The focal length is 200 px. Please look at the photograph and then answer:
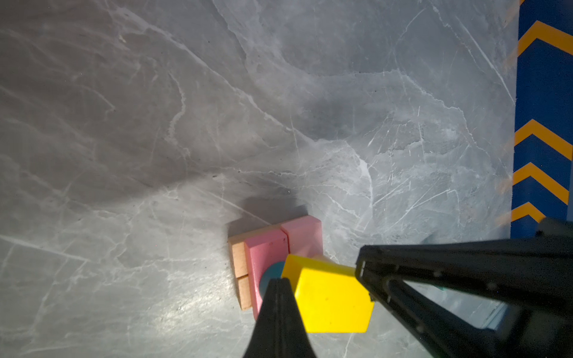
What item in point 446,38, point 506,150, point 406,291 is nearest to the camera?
point 406,291

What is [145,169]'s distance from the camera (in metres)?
0.128

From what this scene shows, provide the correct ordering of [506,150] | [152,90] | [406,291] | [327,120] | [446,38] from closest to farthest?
[406,291]
[152,90]
[327,120]
[446,38]
[506,150]

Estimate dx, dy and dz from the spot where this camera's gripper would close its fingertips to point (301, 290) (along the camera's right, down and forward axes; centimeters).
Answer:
(1.2, 0.2, 0.4)

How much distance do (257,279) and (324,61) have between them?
0.573 feet

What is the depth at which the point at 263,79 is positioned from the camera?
0.155 m

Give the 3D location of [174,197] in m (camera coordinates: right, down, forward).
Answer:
(-0.071, 0.014, 0.137)

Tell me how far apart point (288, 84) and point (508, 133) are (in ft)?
1.432

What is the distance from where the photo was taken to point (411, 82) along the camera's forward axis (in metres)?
0.229

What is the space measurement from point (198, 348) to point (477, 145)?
0.434 m

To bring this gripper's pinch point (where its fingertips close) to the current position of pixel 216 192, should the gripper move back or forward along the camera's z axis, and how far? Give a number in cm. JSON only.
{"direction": "forward", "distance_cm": 5.4}

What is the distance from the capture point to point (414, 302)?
0.093m

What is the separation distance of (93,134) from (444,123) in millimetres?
363

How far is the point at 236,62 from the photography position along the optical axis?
0.145m

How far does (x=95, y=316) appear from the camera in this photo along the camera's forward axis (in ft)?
0.409

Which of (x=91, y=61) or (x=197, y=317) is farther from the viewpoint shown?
(x=197, y=317)

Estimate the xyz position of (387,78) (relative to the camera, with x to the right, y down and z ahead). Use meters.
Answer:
(0.115, -0.096, 0.212)

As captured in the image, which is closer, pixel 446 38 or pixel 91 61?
pixel 91 61

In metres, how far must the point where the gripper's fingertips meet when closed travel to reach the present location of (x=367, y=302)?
0.057

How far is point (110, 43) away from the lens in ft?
0.377

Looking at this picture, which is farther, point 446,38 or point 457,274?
point 446,38

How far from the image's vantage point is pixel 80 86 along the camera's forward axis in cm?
11.1

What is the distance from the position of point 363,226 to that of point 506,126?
13.87 inches

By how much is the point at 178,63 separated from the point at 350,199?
0.183 meters

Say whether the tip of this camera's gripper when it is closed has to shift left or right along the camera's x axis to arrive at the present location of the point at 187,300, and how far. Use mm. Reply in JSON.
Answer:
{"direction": "left", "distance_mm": 67}

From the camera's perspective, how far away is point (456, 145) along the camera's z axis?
0.284 metres

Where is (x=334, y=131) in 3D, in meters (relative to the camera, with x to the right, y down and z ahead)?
(0.052, -0.039, 0.189)
